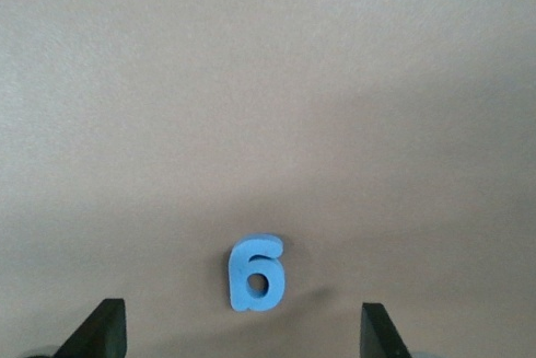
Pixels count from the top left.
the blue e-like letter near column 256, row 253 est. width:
0.02 m
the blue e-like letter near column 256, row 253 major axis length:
0.03 m
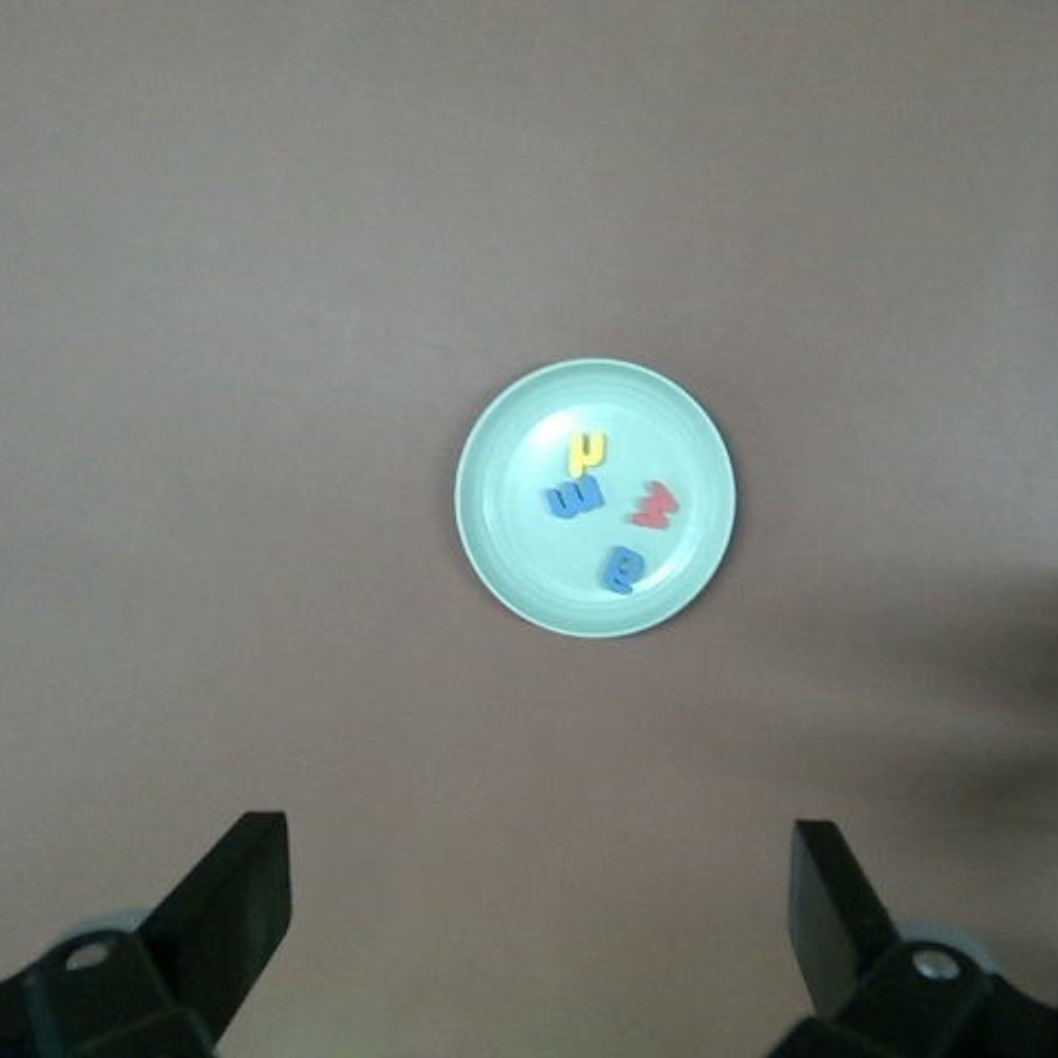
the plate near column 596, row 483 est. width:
0.20 m
